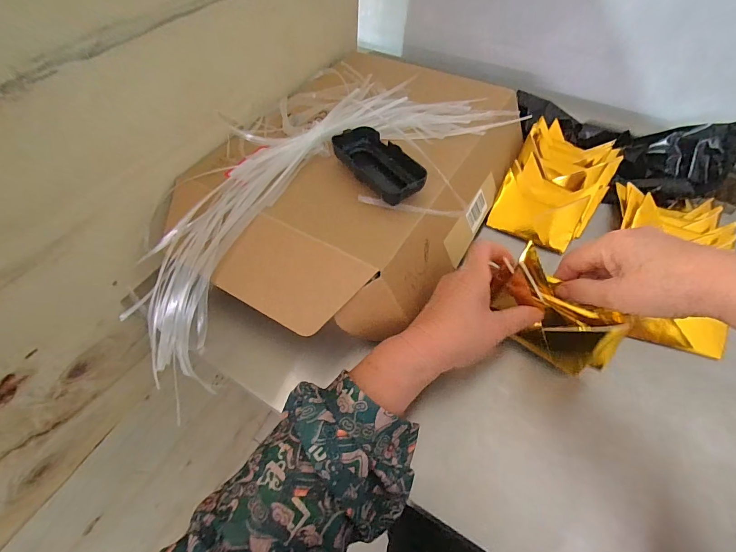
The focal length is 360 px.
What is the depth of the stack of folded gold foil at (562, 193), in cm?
46.8
